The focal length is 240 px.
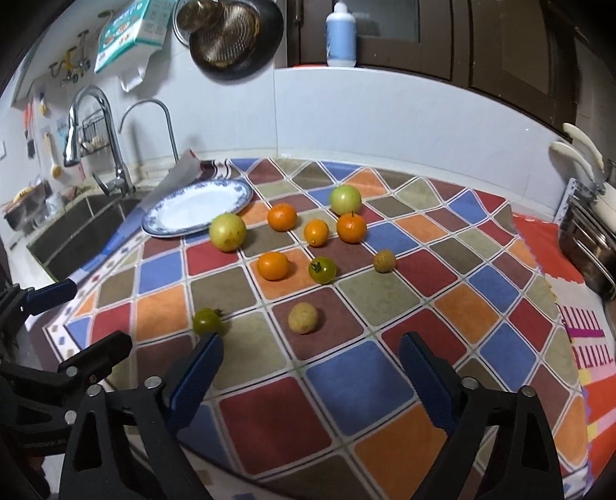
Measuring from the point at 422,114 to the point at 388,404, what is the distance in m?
0.474

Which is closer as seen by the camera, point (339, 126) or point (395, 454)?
point (395, 454)

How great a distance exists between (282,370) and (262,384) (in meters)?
0.021

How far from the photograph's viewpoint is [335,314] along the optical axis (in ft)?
0.753

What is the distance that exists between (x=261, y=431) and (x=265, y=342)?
8.2 centimetres

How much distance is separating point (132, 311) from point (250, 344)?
16.0 centimetres

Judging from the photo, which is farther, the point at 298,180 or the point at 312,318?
the point at 298,180

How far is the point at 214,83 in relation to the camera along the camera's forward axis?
39.6 cm

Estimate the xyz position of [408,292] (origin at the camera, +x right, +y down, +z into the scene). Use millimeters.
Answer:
(109, 31, 250)

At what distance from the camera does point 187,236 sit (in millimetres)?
334

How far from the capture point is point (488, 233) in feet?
1.134

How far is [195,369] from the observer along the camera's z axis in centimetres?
7.9

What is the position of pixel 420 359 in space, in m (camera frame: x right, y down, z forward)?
(0.045, 0.039, 0.085)

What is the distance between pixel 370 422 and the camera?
0.486 ft

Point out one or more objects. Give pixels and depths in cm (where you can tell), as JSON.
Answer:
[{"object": "green tomato", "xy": [322, 270], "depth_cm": 24.5}, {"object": "sink", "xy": [80, 227]}, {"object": "pale yellow fruit", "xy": [303, 317], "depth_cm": 20.1}, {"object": "yellow-green apple", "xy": [227, 232], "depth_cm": 27.6}, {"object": "small brownish fruit", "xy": [384, 260], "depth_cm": 26.1}, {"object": "plate", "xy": [192, 209], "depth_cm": 39.8}]

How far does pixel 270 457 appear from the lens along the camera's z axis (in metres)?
0.127

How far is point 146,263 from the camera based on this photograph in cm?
28.7

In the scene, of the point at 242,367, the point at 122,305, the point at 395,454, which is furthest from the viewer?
the point at 122,305
